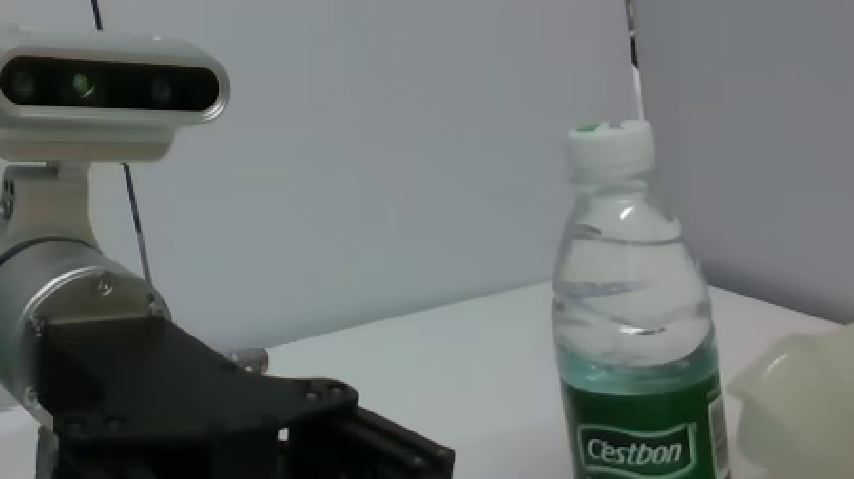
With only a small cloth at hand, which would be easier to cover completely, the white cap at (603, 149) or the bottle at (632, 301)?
the white cap
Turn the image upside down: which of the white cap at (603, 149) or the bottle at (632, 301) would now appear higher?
the bottle
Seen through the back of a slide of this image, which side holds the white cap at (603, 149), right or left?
left
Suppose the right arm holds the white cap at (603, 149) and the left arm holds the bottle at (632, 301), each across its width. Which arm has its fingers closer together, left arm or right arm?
right arm
